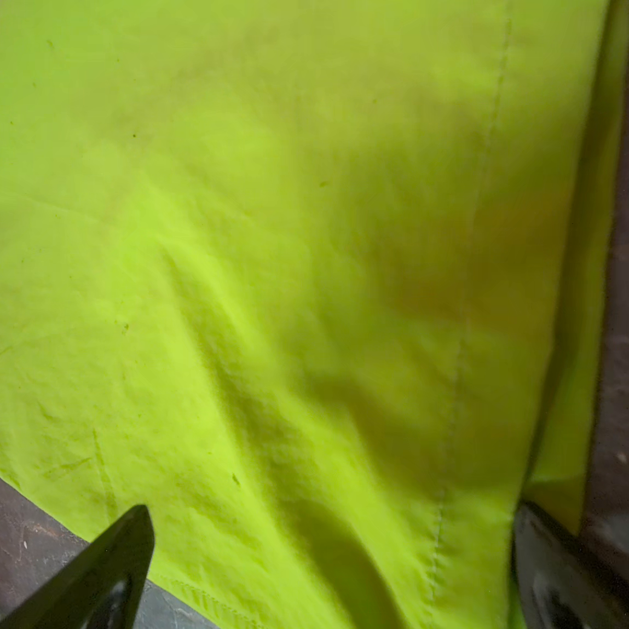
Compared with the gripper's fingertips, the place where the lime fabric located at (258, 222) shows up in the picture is higher.
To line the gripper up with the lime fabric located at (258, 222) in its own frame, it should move 0.021 m to the left and 0.060 m up.
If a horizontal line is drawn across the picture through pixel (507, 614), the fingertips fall above it.
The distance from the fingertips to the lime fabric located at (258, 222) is 0.087 m.
